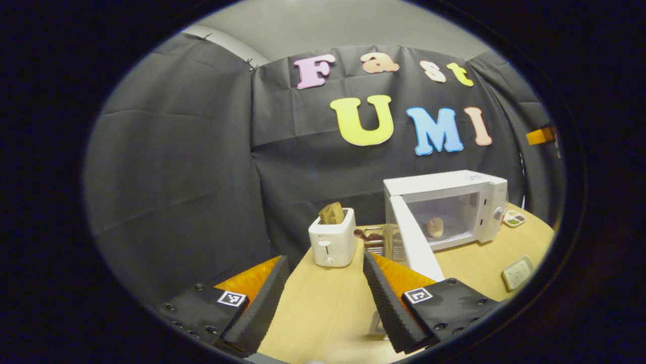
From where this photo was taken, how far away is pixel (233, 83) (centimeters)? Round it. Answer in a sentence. In this image, the depth of pixel (233, 83) is roughly 69 cm.
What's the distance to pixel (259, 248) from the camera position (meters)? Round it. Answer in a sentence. In camera coordinates, pixel (259, 248) has a depth of 0.79 m.
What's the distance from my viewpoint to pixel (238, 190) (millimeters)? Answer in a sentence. Measured from the camera, pixel (238, 190) is 742 mm away.
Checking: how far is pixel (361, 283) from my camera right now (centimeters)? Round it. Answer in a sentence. Looking through the camera, pixel (361, 283) is about 39 cm away.
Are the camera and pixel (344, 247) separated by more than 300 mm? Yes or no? Yes
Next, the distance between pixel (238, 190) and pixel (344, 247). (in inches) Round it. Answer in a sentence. In the real scene, pixel (238, 190) and pixel (344, 247) are separated by 23 in, point to point.
